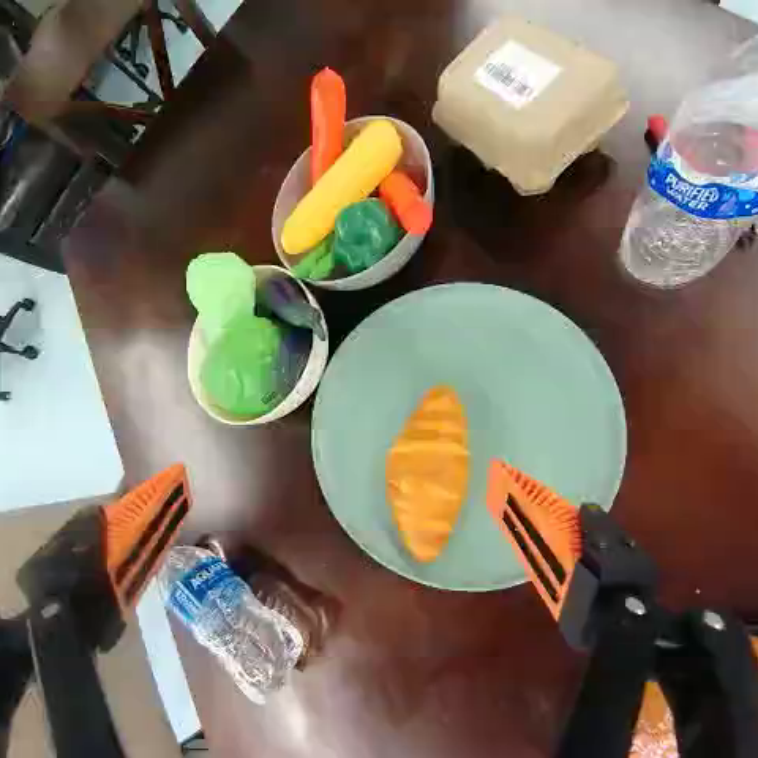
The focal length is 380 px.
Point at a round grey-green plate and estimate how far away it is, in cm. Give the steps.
Position in the image: (537, 390)
Opposite edges: (347, 532), (582, 332)
Size in pixels = √((582 - 347)² + (532 - 332)²) = 309 px
True size ≈ 25.3 cm
Depth = focal length × true size / size in pixels = 380 × 25.3 / 309 = 31.1 cm
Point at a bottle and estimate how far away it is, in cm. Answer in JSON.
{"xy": [250, 638], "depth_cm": 33.2}
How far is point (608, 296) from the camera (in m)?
0.291
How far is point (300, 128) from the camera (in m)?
0.487
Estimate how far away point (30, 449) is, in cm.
210.1
